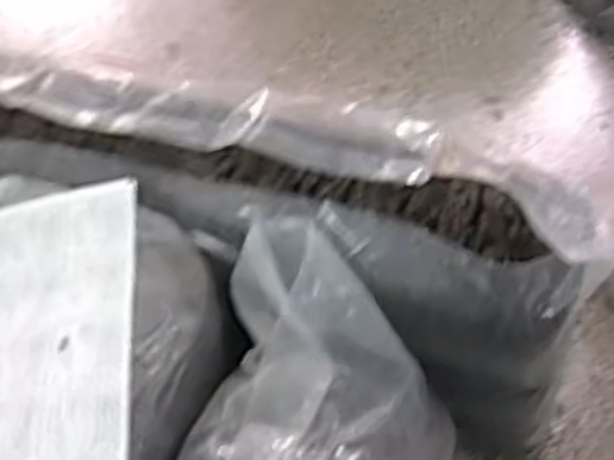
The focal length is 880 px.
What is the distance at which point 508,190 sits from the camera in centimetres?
82.8

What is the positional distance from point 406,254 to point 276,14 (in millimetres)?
1575

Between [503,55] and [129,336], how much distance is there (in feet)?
5.36

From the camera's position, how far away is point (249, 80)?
7.314ft

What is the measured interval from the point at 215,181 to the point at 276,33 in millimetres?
1433

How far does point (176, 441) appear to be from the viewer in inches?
32.49

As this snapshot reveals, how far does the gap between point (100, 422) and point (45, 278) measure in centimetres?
17.1

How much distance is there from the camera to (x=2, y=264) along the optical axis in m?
0.89

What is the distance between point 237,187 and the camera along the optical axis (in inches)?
35.89

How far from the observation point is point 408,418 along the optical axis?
83.4 centimetres

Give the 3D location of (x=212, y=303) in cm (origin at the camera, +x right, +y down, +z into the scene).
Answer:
(-8.8, 7.5, 90.4)

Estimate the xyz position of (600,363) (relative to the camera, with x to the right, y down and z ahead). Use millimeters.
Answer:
(560, 253, 1610)

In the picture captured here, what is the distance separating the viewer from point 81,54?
2.37 meters

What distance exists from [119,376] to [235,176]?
237 mm

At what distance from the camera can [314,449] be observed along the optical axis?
0.75 meters

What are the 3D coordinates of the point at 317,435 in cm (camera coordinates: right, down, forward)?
(1.0, 17.8, 76.1)

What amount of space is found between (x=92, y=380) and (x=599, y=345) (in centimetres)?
117.0

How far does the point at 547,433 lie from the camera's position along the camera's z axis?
5.051 feet
